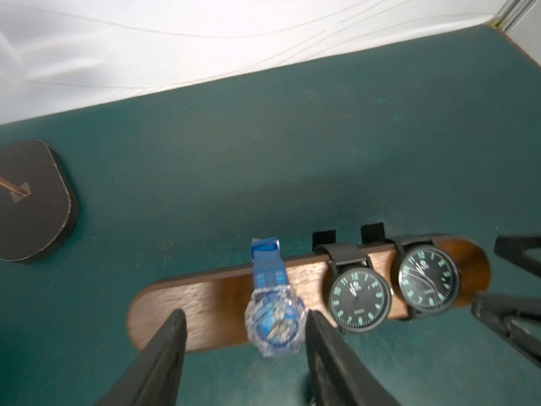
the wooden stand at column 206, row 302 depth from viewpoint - 5.9 in
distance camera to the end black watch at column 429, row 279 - 6.3 in
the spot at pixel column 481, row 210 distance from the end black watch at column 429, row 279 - 10.7 in
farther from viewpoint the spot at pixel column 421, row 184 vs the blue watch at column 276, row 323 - the spot at pixel column 421, row 184
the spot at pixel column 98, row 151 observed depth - 14.2 in
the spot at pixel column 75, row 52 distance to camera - 12.1 in
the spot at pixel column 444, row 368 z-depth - 11.0 in
